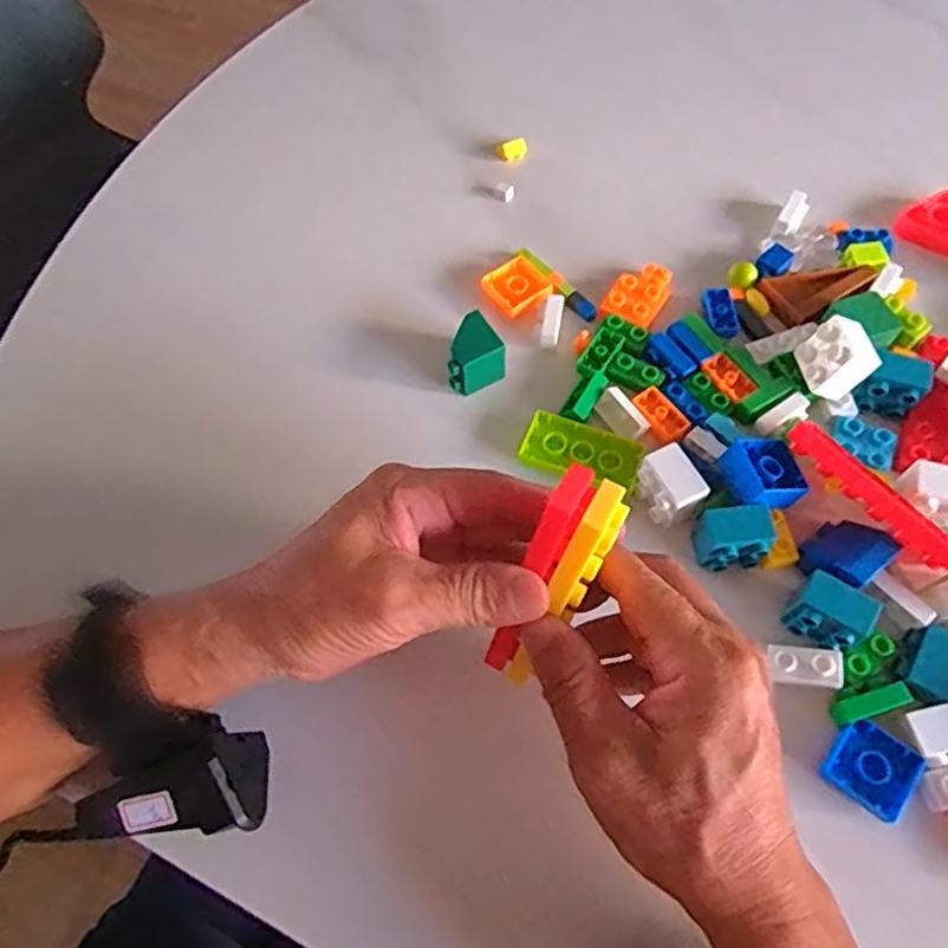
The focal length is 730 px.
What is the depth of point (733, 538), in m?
0.36
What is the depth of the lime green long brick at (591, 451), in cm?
40.1
